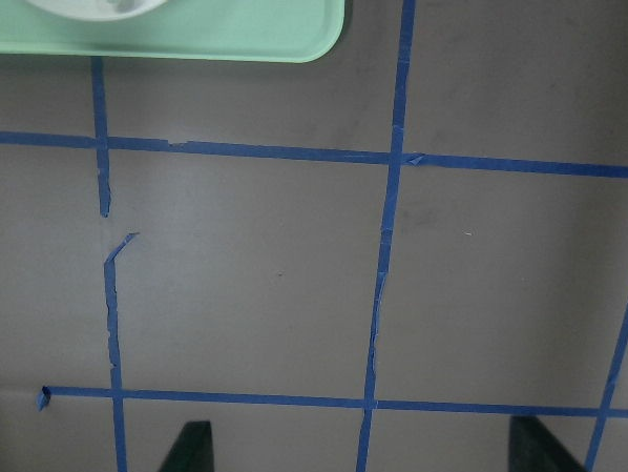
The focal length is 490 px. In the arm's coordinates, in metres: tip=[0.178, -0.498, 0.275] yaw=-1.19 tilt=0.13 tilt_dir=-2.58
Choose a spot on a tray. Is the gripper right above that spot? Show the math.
Tray: at (246, 31)
Going straight down, the gripper lands at: (329, 249)
Gap right in the image ~ -0.061 m
Gap up in the image ~ 0.176 m
Image right, in the arm's axes = (cos(yaw), sin(yaw)) = (cos(-1.19), sin(-1.19)) = (0.372, -0.928)
Image up, in the arm's axes = (-sin(yaw), cos(yaw)) = (0.928, 0.372)
Move = gap right * image right + gap up * image up = -0.061 * (0.372, -0.928) + 0.176 * (0.928, 0.372) = (0.141, 0.122) m
Target = tip + move = (0.178, -0.498) + (0.141, 0.122) = (0.319, -0.376) m
Length of the move = sqrt(0.141**2 + 0.122**2) = 0.186 m
Lined up (within 0.02 m)? 0.186 >= 0.02, so no
